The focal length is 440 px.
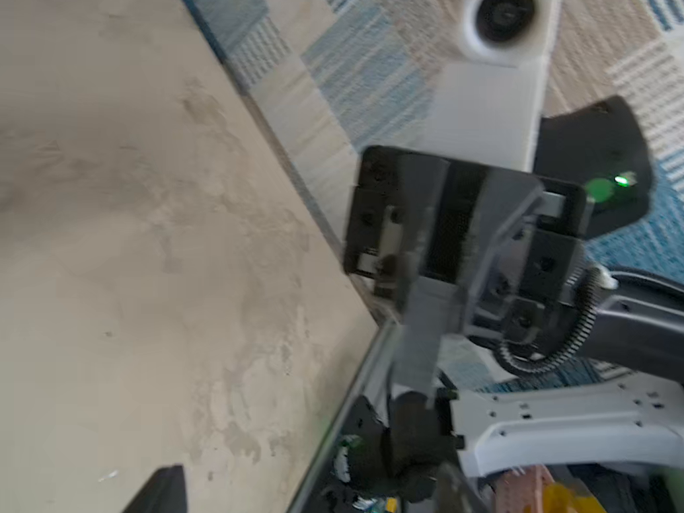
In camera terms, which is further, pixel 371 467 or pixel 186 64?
pixel 186 64

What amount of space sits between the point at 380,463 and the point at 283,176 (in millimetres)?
417

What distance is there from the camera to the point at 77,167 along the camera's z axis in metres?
0.40

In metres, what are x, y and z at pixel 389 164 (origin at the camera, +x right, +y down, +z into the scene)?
(0.021, -0.039, 0.202)

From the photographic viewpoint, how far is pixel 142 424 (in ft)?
1.16

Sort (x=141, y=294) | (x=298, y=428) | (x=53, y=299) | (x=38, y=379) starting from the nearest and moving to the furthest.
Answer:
1. (x=38, y=379)
2. (x=53, y=299)
3. (x=141, y=294)
4. (x=298, y=428)

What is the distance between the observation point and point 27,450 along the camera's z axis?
0.28 meters

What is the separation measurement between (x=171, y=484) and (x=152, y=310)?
1.147 feet

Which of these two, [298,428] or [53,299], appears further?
[298,428]

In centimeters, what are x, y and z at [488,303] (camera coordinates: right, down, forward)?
(5.9, 1.7, 18.9)

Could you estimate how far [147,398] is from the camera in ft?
1.20

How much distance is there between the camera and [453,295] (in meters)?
0.14

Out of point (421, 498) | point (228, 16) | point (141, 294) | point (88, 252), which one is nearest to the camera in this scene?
point (88, 252)

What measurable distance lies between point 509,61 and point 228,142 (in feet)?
1.66

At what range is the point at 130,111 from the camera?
0.49 meters

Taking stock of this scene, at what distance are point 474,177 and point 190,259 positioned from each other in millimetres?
360

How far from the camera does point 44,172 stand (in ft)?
1.22

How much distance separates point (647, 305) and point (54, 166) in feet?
1.63

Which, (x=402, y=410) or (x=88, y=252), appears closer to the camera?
(x=88, y=252)

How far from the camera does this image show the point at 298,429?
1.632ft

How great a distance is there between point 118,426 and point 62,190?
0.651 feet

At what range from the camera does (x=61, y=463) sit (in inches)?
11.65

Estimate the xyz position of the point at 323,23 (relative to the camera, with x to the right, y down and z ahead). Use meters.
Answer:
(-0.031, -0.344, 0.686)
